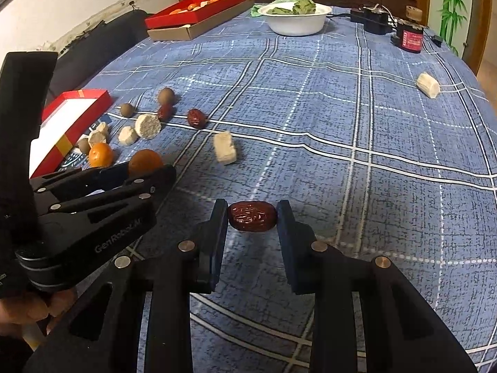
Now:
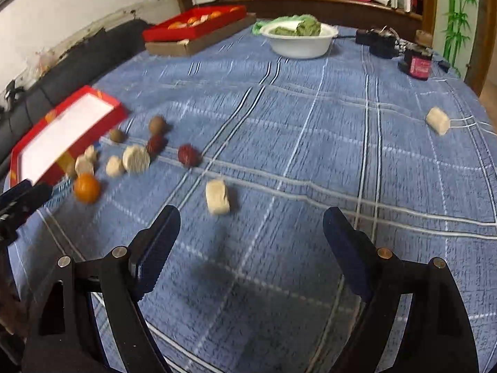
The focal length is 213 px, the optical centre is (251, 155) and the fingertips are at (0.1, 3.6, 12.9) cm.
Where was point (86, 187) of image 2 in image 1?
[100, 155]
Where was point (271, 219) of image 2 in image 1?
[273, 165]
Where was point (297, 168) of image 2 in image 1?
[295, 123]
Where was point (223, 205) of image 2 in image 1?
[231, 154]
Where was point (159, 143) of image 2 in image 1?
[169, 112]
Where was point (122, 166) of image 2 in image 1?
[135, 133]
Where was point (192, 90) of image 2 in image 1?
[196, 67]
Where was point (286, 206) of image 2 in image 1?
[287, 154]
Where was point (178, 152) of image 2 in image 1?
[187, 117]
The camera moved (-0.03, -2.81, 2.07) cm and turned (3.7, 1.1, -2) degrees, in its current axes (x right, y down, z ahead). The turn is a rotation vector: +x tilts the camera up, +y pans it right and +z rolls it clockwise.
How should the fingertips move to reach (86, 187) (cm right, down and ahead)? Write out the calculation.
Same point in image 1: (100, 155)
Lens distortion: too large to triangulate
Depth ≈ 17.3 cm
Right of the camera ≈ -17.3 cm
Down from the camera ≈ 3.3 cm
From the fingertips = (right, down, depth) - fingertips = (-17.3, 3.3, 17.3) - (0.1, 3.6, 12.9) = (-17.4, -0.3, 4.4) cm
Between the fingers? no
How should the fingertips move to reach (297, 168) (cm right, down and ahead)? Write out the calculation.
Same point in image 1: (295, 123)
Lens distortion: small
With the camera's turn undone = (295, 123) rotated by (-3.7, -1.1, 2) degrees = (291, 139)
Shift in y = 139 - 168 = -29 px
Pixels from centre = 139 - 155 = -16 px
Depth = (focal length × move down - pixels from centre × move ahead) / shift = (213 × (-2.81) - (-16) × 2.07) / (-29) = (-598.53 - (-33.12)) / (-29) = -565.41 / (-29) = 19.5 cm
Right of the camera = (x - centre x) × depth / focal length = (297 - 251) × 19.5 / 213 = 4.2 cm
Down from the camera = (y - centre y) × depth / focal length = (168 - 155) × 19.5 / 213 = 1.2 cm
From the fingertips = (right, down, depth) - fingertips = (4.2, 1.2, 19.5) - (0.1, 3.6, 12.9) = (4.1, -2.4, 6.6) cm
Between the fingers? no
